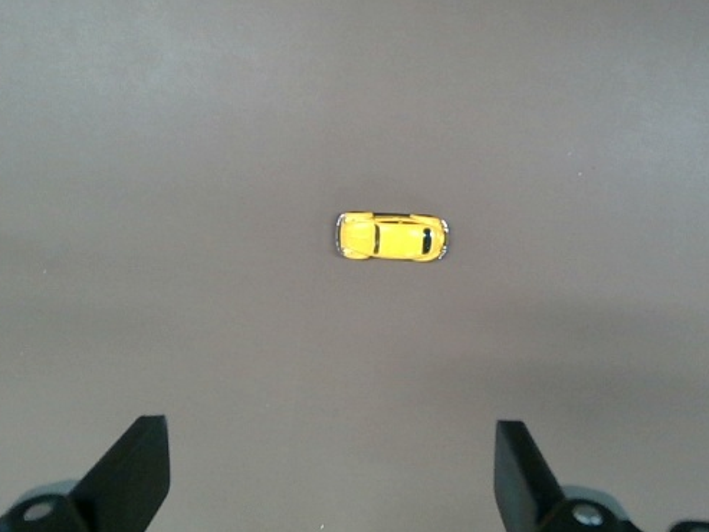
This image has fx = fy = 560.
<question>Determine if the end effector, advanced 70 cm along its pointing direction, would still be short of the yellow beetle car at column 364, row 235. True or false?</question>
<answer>False</answer>
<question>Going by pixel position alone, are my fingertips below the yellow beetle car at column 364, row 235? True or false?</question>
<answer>True</answer>
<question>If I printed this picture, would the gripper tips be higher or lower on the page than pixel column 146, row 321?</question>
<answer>Lower</answer>
